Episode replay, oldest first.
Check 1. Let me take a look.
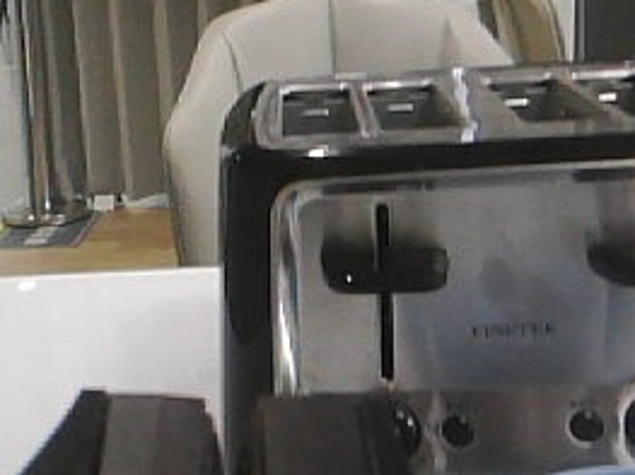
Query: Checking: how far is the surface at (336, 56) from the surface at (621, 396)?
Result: About 114.3 cm, straight-line.
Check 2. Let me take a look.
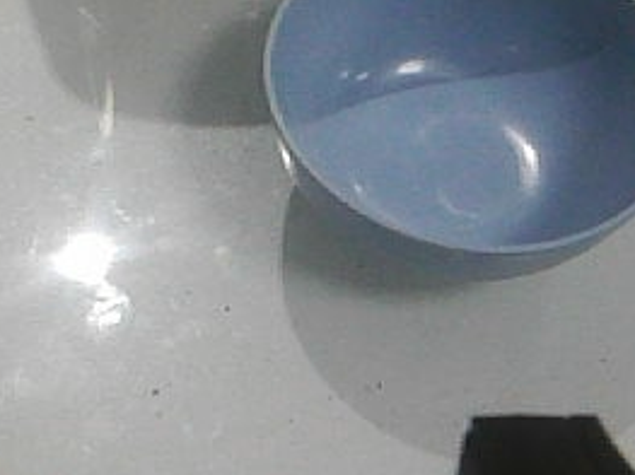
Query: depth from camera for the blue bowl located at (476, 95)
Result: Approximately 44.1 cm.
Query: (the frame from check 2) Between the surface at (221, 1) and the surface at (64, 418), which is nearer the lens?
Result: The surface at (64, 418) is the nearer one.
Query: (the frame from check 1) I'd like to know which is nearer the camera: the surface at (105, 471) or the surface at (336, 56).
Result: Pretty sure it's the surface at (105, 471).
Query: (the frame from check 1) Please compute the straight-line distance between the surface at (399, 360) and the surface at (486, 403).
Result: It comes to 4.3 cm.
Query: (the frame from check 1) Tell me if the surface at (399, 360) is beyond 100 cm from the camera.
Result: No
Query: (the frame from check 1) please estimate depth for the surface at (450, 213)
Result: It's about 51.6 cm away.
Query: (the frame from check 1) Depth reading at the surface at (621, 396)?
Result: 53.8 cm, roughly.
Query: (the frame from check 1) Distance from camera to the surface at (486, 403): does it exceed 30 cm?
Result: Yes
